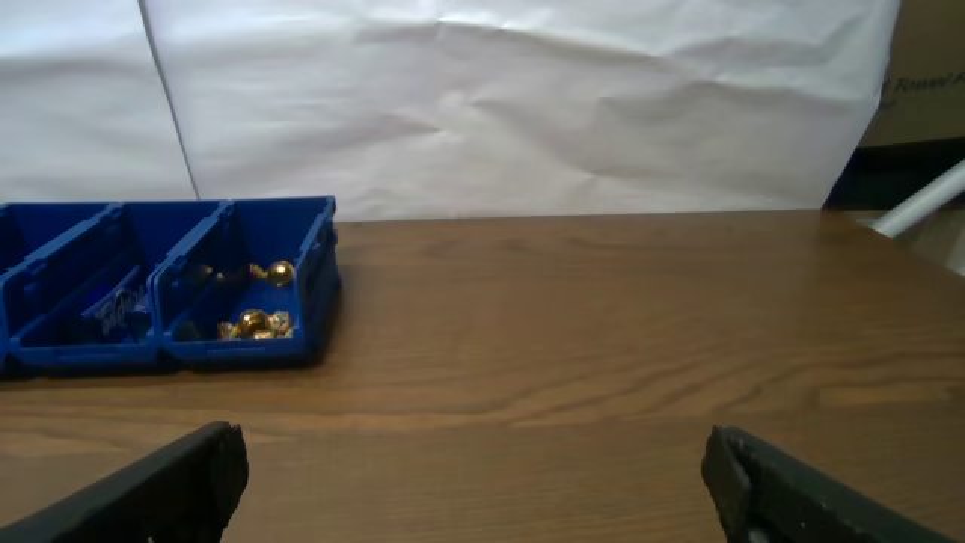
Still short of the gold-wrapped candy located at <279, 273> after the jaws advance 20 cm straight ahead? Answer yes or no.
yes
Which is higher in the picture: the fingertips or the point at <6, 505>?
the fingertips
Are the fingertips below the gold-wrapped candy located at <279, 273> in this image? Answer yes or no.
yes
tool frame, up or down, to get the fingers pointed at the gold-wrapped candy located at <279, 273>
down
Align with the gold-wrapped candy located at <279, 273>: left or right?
left
